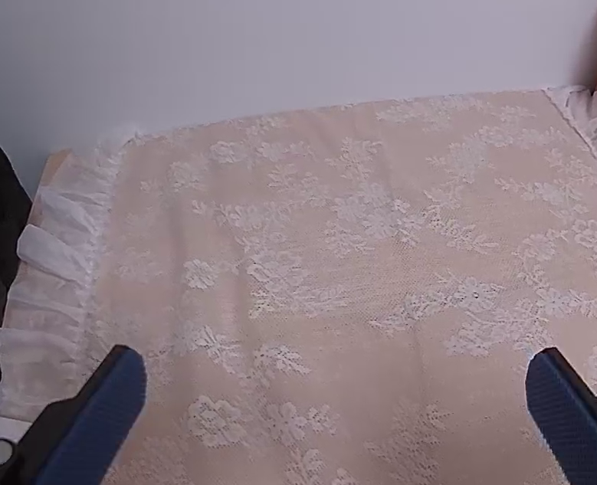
Please report the distance between the lens and pixel x=498, y=87. Measure in centimeters. Answer in JSON. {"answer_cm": 55.2}
Please report the distance between the lens and pixel x=410, y=344. Measure in centimeters. Answer in JSON. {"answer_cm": 35.3}
Please report the distance between the lens and pixel x=520, y=296. Measure in centimeters. Answer in JSON. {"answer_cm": 36.9}
